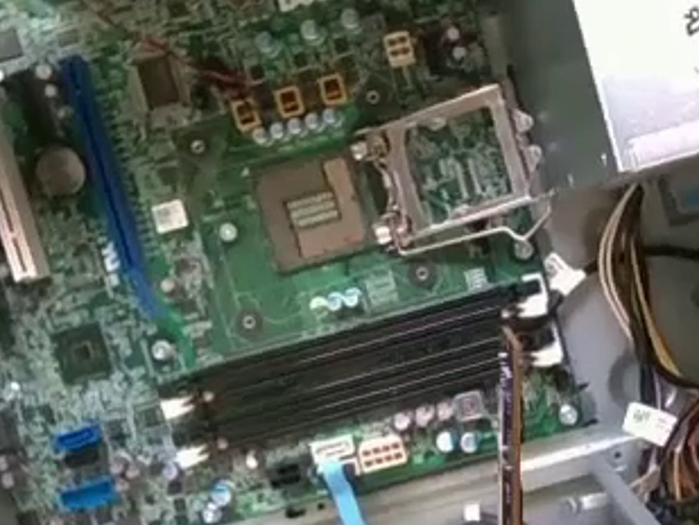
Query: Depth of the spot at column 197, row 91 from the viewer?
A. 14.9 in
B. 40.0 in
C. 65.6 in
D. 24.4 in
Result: A. 14.9 in
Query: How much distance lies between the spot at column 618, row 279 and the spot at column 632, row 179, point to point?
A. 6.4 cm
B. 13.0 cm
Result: B. 13.0 cm
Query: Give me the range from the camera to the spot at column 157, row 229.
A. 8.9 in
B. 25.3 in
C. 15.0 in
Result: C. 15.0 in
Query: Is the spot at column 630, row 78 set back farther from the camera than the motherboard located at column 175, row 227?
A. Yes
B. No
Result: B. No
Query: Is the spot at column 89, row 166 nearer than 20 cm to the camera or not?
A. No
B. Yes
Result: A. No
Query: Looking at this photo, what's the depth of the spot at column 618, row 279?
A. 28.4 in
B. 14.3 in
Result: B. 14.3 in
